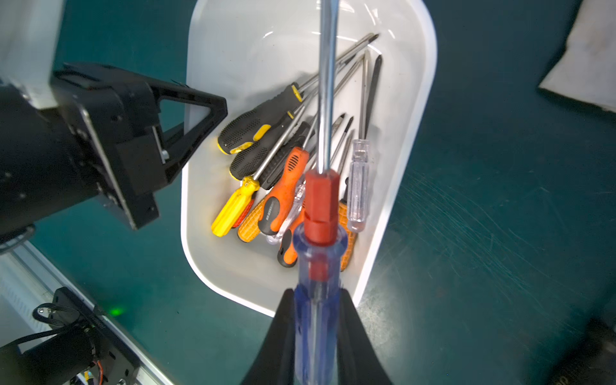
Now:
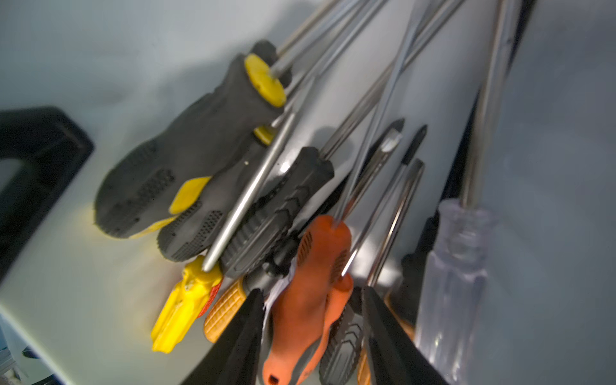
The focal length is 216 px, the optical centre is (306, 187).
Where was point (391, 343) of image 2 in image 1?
on the gripper
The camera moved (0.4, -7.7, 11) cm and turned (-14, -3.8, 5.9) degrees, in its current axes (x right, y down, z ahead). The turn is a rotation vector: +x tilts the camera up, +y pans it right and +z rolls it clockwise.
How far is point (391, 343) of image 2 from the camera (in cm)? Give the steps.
Match in image 1: it moves with the camera, so can't triangulate
Estimated depth ~ 7.0 cm
